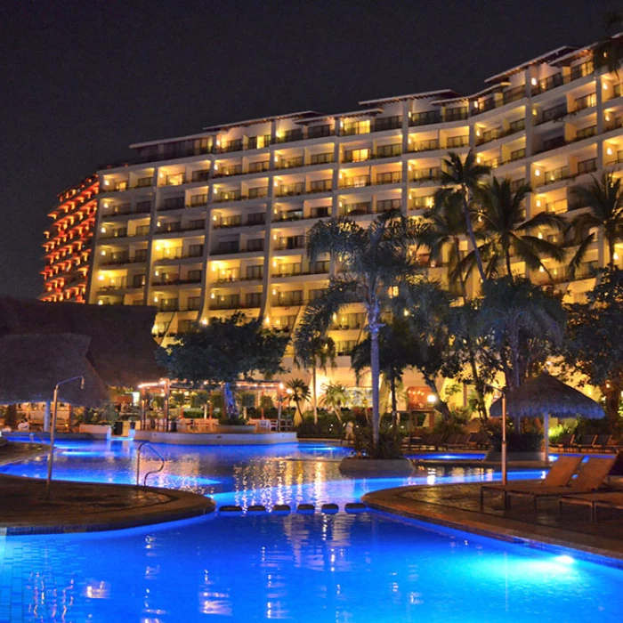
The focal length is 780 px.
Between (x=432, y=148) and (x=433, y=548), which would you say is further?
(x=432, y=148)

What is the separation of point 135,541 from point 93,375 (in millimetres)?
33516

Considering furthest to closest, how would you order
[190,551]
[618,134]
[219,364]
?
[618,134] → [219,364] → [190,551]

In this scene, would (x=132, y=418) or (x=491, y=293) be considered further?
(x=132, y=418)

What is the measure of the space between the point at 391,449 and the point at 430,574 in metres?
12.5

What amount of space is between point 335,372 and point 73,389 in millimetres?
24759

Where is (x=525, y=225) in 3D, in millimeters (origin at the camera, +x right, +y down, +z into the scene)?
(10618, -4260, 38844)

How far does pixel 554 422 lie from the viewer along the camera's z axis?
42.7m

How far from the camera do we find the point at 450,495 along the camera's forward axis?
15.4 metres

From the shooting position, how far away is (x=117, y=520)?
36.7 feet

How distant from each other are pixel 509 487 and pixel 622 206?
30.8 meters

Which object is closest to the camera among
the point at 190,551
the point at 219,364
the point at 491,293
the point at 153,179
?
the point at 190,551

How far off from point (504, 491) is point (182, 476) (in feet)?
31.6

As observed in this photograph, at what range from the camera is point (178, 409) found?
2410 inches

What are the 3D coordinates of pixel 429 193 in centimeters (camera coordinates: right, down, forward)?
(981, -981, 6512)

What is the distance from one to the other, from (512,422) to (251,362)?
16155 mm

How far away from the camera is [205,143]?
75.4 meters

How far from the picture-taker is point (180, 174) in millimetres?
77375

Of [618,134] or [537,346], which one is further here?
[618,134]

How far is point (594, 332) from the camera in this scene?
100.0ft

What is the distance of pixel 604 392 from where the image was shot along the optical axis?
36.1 meters

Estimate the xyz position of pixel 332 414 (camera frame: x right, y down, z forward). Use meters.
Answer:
(1.40, 6.90, 52.59)

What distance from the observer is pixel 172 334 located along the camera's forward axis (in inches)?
2854
